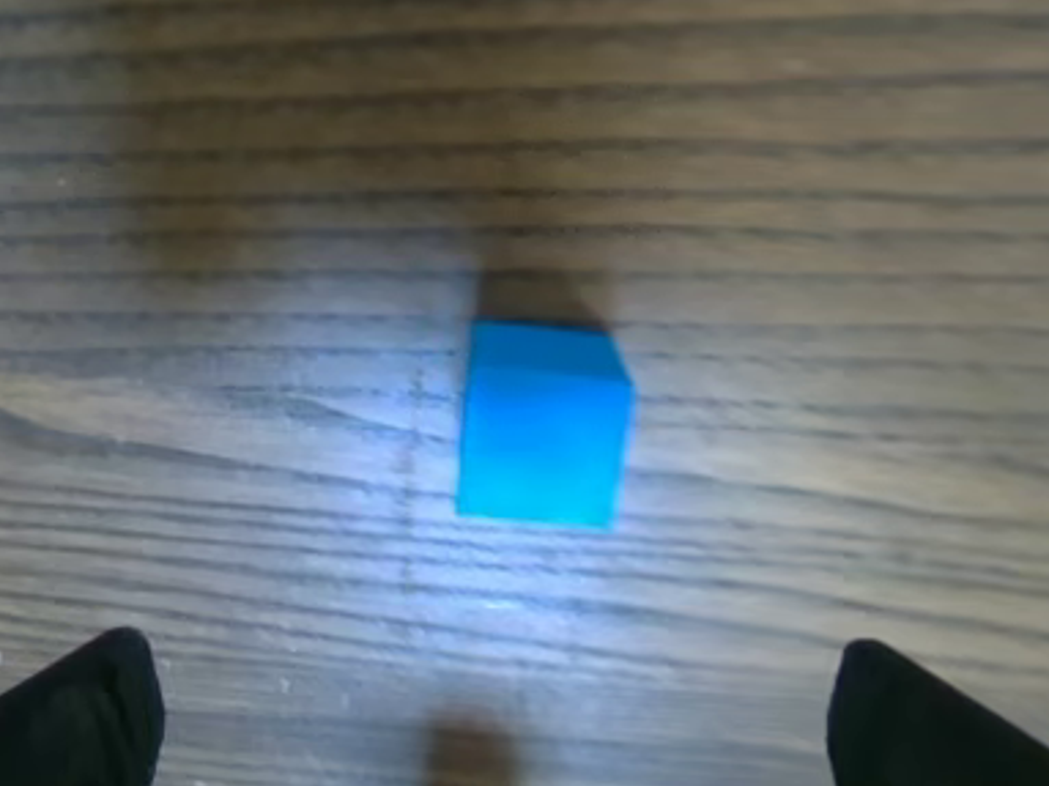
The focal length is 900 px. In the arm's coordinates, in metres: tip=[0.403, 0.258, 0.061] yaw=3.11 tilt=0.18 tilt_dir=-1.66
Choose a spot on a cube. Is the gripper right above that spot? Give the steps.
Cube: pixel (538, 420)
Going straight down, the gripper lands at: (491, 507)
Gap right in the picture ~ 0.007 m
Gap up in the picture ~ 0.014 m
Picture right, in the arm's axes = (cos(yaw), sin(yaw)) = (cos(3.11), sin(3.11)) = (-1.000, 0.032)
Picture up, in the arm's axes = (-sin(yaw), cos(yaw)) = (-0.032, -1.000)
Move = gap right * picture right + gap up * picture up = 0.007 * (-1.000, 0.032) + 0.014 * (-0.032, -1.000) = (-0.007, -0.014) m
Goal = tip + move = (0.403, 0.258) + (-0.007, -0.014) = (0.396, 0.244) m
Distance to move = sqrt((-0.007)**2 + (-0.014)**2) = 0.016 m
Lined up (within 0.02 m)? 0.016 < 0.02, so yes
